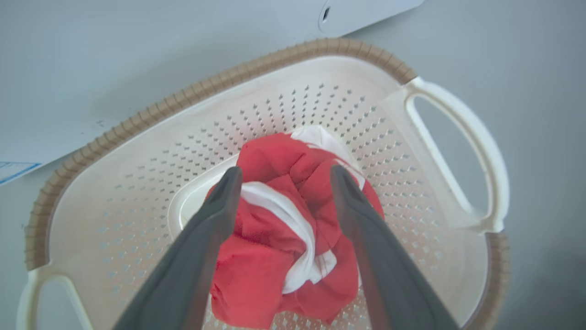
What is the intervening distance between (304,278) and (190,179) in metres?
0.184

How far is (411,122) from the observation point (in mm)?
175

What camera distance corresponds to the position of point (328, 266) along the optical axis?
21.0 centimetres

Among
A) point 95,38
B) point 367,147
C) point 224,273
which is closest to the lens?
point 95,38

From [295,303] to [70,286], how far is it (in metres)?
0.182

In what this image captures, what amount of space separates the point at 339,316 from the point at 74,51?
0.313m

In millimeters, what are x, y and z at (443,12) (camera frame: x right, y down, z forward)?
(237, -227, 341)

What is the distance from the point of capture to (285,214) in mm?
210

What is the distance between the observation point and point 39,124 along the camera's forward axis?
0.663 ft

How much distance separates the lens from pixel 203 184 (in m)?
0.298

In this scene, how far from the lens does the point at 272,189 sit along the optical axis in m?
0.220

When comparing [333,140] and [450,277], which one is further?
[333,140]

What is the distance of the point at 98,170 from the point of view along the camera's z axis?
0.560ft

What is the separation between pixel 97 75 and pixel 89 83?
0.012 metres

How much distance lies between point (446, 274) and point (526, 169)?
0.266 m

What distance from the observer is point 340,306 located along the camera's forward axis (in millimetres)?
217

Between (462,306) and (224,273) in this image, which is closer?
(462,306)

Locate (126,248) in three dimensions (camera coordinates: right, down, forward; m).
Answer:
(-0.164, 0.089, 0.218)

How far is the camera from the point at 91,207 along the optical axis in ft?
0.601

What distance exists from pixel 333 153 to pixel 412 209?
0.101 m

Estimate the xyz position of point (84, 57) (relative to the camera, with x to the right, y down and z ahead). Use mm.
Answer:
(-150, -73, 157)

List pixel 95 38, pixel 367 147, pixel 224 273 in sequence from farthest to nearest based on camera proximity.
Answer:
pixel 367 147 → pixel 224 273 → pixel 95 38

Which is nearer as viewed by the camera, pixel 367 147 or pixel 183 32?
pixel 183 32
